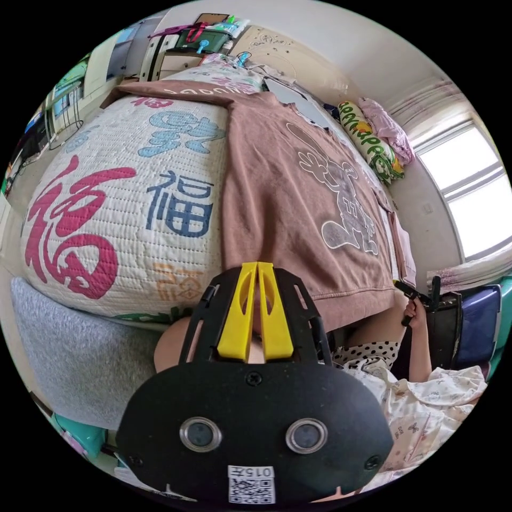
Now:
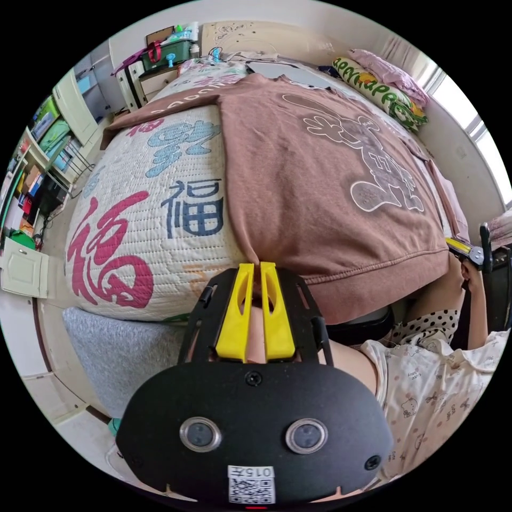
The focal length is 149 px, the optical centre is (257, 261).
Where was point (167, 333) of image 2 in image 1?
[118, 333]
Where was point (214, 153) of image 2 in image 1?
[212, 156]
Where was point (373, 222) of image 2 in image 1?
[334, 257]
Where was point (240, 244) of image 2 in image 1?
[223, 253]
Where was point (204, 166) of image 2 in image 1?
[199, 165]
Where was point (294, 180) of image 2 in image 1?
[279, 207]
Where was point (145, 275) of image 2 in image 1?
[109, 262]
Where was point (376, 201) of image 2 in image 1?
[340, 241]
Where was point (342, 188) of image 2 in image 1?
[316, 224]
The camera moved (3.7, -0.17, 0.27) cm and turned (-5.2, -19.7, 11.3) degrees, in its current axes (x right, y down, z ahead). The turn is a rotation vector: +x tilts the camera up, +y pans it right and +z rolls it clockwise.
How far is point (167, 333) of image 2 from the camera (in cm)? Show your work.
Same point in image 1: (118, 333)
Lens distortion: too large to triangulate
Depth ≈ 23.0 cm
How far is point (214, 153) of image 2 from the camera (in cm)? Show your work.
Same point in image 1: (212, 156)
Lens distortion: too large to triangulate
Depth ≈ 22.5 cm
